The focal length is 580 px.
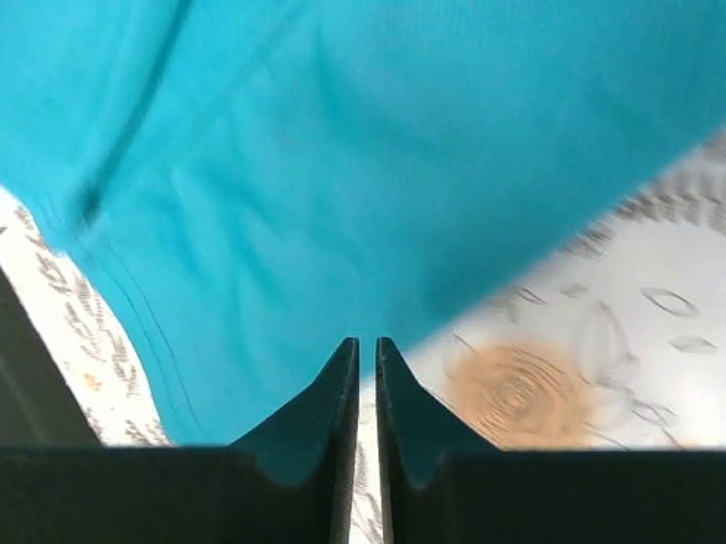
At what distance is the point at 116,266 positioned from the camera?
0.245 m

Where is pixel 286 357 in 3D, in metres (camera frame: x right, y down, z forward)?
(-0.029, 0.032, 0.217)

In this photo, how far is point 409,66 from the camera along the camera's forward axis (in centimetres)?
15.7

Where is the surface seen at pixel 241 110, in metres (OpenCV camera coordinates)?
(-0.040, -0.053, 0.189)

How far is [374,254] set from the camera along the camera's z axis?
18.2cm

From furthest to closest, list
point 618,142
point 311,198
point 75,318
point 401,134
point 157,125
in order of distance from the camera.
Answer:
1. point 75,318
2. point 157,125
3. point 311,198
4. point 401,134
5. point 618,142

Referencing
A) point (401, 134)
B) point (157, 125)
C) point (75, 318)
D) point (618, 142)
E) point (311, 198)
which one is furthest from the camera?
point (75, 318)

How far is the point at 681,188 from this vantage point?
139 millimetres

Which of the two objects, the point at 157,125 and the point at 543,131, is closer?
the point at 543,131

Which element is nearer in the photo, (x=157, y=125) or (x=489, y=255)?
(x=489, y=255)

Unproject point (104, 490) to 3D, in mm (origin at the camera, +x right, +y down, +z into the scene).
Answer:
(-15, 12, 33)

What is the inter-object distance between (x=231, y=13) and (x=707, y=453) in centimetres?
18.2

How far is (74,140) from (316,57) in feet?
0.380

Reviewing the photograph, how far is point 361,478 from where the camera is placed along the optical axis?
22.6 centimetres

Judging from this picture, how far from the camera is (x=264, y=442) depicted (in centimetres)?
8.3

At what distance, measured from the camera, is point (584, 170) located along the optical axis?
0.146 m

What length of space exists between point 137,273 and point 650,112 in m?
0.198

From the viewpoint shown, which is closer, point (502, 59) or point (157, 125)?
point (502, 59)

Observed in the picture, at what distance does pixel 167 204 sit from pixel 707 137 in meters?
0.176

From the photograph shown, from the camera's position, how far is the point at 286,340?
8.41 inches

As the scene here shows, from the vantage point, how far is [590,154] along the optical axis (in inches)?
5.66

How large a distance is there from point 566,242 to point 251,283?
0.111m

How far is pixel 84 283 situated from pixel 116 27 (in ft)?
0.400
